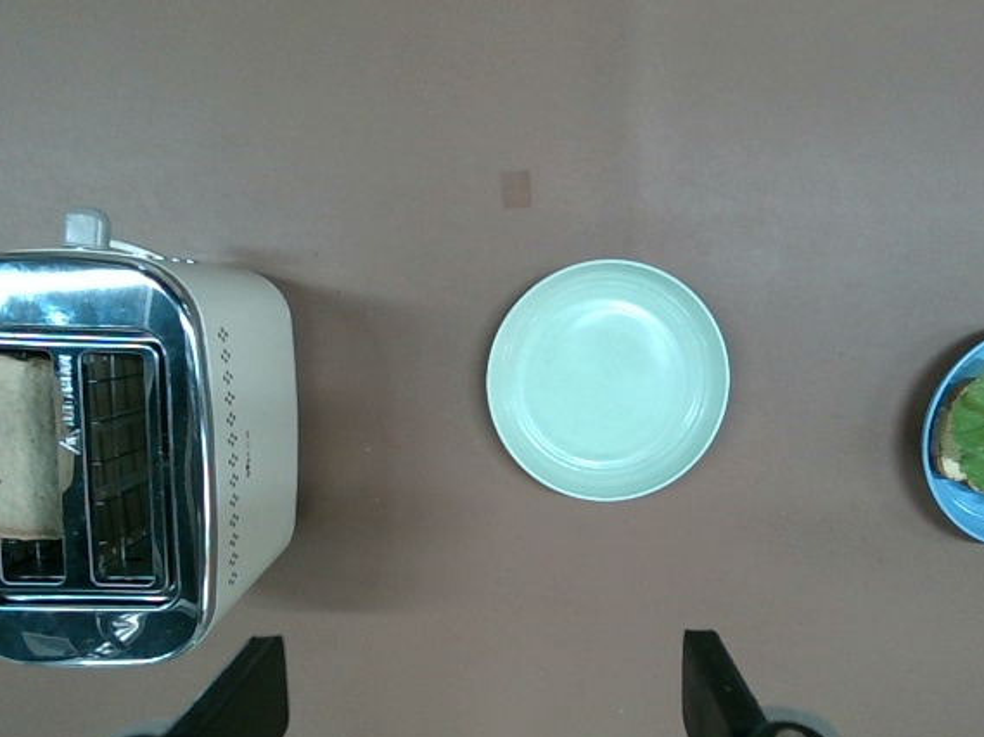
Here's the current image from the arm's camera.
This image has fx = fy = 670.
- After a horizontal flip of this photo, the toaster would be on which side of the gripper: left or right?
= right
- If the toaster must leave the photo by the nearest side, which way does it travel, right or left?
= left
